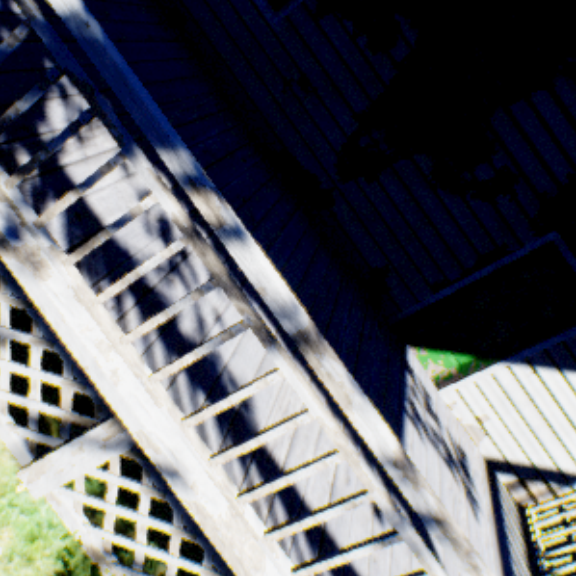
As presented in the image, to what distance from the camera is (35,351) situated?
349 centimetres

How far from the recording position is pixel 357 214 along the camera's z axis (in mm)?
7858

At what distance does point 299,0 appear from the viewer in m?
7.00

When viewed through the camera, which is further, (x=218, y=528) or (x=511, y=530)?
(x=511, y=530)

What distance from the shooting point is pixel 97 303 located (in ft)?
10.7

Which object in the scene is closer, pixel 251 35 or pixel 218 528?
pixel 218 528

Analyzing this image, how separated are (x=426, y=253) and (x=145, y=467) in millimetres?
5164

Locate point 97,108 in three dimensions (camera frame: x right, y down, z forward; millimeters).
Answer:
(-932, -876, 2833)

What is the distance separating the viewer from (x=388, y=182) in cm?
763

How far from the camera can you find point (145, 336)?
375 cm

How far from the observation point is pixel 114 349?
10.9ft

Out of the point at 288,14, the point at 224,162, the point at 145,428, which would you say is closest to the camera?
the point at 145,428

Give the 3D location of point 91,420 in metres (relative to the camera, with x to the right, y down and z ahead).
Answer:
(-1.15, 0.75, 3.56)

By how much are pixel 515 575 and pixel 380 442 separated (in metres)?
5.11

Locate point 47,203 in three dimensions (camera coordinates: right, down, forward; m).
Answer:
(-1.46, -0.52, 3.54)

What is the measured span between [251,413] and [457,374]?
4781 mm

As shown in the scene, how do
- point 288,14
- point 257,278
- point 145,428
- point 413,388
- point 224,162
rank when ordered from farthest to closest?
point 413,388 > point 288,14 > point 224,162 > point 145,428 > point 257,278

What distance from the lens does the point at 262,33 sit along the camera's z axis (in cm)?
722

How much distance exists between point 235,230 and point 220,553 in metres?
1.98

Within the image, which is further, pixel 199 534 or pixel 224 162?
pixel 224 162

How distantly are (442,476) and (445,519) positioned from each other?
388cm

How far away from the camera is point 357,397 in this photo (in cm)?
312

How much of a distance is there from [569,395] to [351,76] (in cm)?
475
